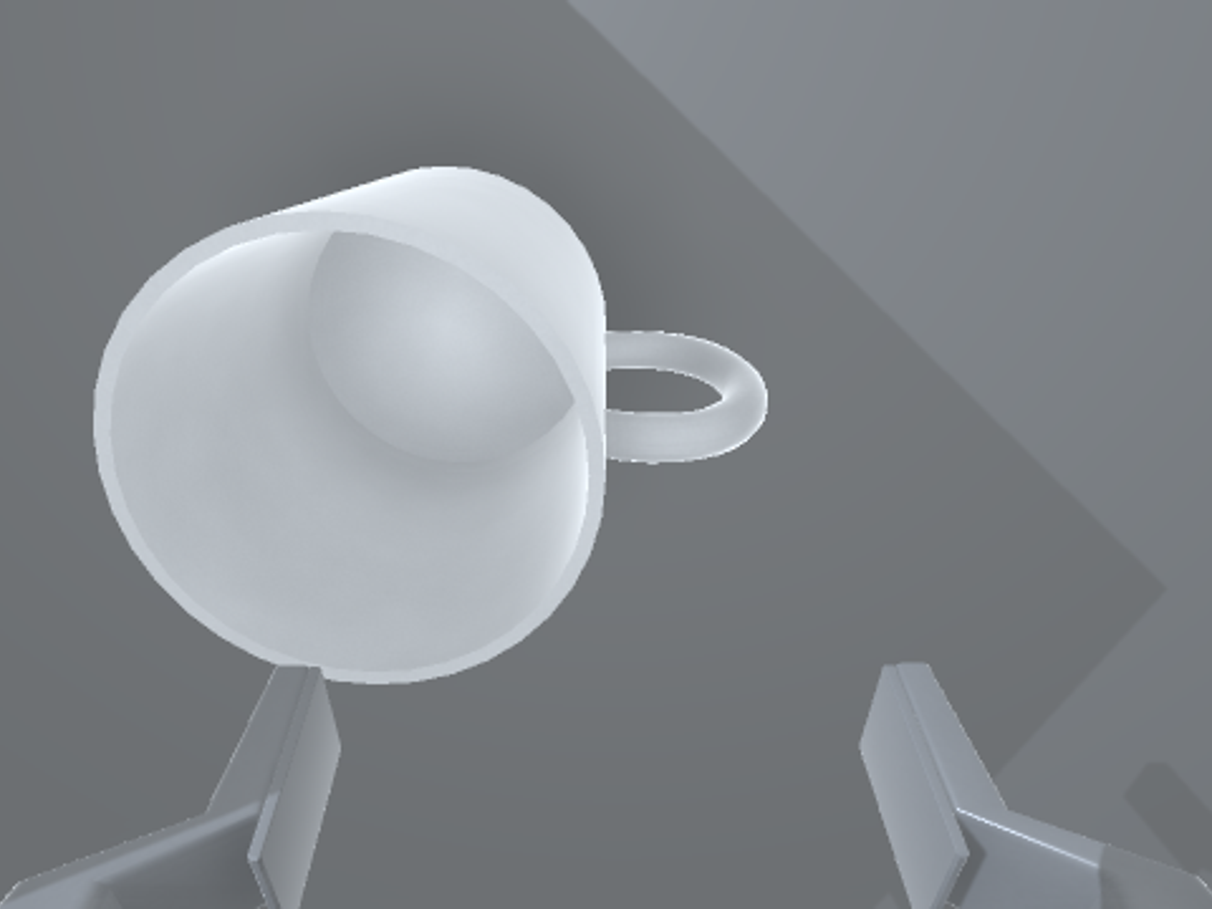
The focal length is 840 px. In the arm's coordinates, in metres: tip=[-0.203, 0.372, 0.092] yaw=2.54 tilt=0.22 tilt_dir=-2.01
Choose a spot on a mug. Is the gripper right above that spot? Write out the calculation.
Mug: at (385, 422)
Where the gripper would land: (604, 387)
Error right in the picture ≈ -0.068 m
Error up in the picture ≈ -0.011 m
Picture right, in the arm's axes = (cos(yaw), sin(yaw)) = (cos(2.54), sin(2.54)) = (-0.824, 0.566)
Picture up, in the arm's axes = (-sin(yaw), cos(yaw)) = (-0.566, -0.824)
Move = error right * picture right + error up * picture up = -0.068 * (-0.824, 0.566) + (-0.011) * (-0.566, -0.824) = (0.062, -0.029) m
New position = tip + move = (-0.203, 0.372) + (0.062, -0.029) = (-0.141, 0.343) m
Distance to move = sqrt(0.062^2 + (-0.029)^2) = 0.068 m
Lined up (within 0.02 m)? 0.068 >= 0.02, so no
